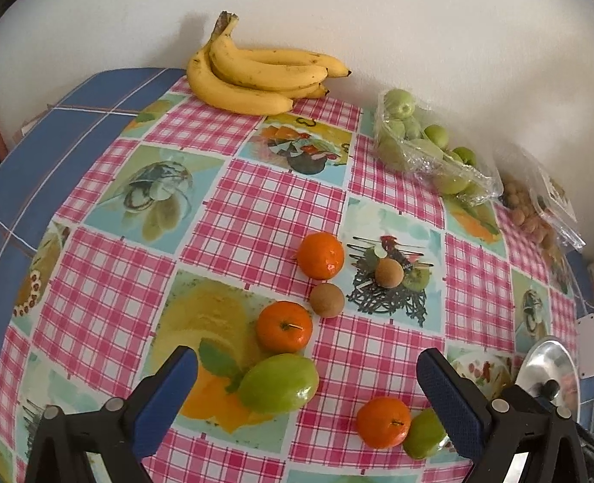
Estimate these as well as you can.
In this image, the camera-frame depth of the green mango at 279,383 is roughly 14.0 centimetres.
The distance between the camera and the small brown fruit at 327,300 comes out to 18.7 centimetres.
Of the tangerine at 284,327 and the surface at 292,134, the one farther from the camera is the surface at 292,134.
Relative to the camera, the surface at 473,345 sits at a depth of 20.9 centimetres.
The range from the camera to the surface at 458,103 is 32.0 centimetres.
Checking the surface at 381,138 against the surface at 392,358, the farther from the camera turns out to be the surface at 381,138.
